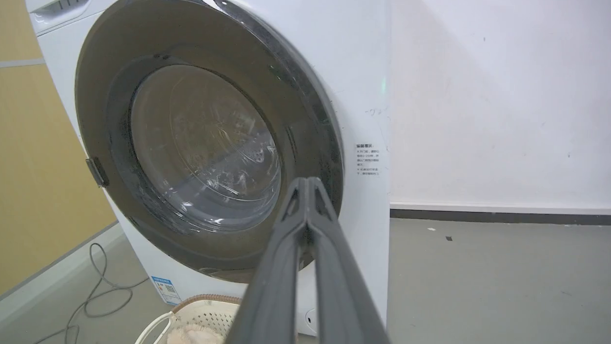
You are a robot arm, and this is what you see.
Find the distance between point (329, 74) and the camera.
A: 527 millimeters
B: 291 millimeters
B
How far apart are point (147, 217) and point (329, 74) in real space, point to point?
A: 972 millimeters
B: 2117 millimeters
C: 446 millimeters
C
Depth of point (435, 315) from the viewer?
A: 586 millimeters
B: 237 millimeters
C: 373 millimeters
A
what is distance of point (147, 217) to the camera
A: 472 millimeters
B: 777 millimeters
A
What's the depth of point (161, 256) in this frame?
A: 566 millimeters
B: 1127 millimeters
A
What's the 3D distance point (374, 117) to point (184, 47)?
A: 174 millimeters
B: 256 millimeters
B
